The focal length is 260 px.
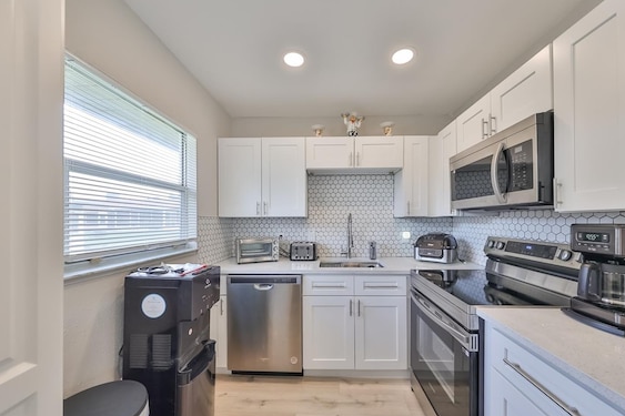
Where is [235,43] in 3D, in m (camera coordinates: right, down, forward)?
(-0.50, -1.08, 1.81)

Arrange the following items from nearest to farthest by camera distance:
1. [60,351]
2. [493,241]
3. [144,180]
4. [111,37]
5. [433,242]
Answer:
[60,351] → [111,37] → [144,180] → [493,241] → [433,242]

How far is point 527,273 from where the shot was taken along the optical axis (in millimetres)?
1556

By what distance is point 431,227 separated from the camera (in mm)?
2854

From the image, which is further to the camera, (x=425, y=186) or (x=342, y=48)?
(x=425, y=186)

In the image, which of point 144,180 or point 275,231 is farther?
point 275,231

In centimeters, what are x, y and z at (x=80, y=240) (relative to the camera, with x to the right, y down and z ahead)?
(-103, 15, 119)

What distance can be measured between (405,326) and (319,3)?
2336 millimetres

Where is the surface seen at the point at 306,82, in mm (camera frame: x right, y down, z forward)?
(-39, -1044, 2261)

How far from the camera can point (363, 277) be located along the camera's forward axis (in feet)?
7.24

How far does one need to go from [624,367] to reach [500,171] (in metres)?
1.04

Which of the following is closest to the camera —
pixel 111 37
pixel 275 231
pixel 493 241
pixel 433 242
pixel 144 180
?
pixel 111 37

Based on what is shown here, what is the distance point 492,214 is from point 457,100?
118cm

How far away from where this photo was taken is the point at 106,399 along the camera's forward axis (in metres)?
1.00

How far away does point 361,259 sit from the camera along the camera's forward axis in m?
2.84

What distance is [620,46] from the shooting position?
3.09 feet

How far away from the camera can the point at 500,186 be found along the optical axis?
4.84ft

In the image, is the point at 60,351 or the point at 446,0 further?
the point at 446,0

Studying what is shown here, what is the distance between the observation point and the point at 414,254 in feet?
8.89

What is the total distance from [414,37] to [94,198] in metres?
2.03

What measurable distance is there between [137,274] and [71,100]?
32.5 inches

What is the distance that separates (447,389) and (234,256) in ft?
7.46

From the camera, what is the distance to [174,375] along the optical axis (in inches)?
48.1
